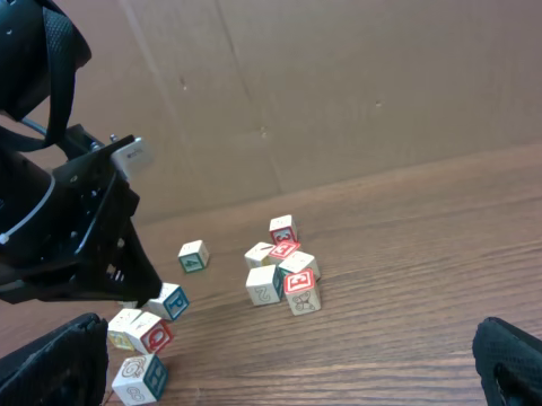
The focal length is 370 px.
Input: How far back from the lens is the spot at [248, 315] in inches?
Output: 15.6 inches
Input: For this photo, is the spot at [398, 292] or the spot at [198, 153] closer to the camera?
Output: The spot at [398, 292]
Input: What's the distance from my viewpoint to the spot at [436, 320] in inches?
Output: 12.0 inches
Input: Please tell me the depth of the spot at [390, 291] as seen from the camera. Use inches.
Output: 13.9 inches
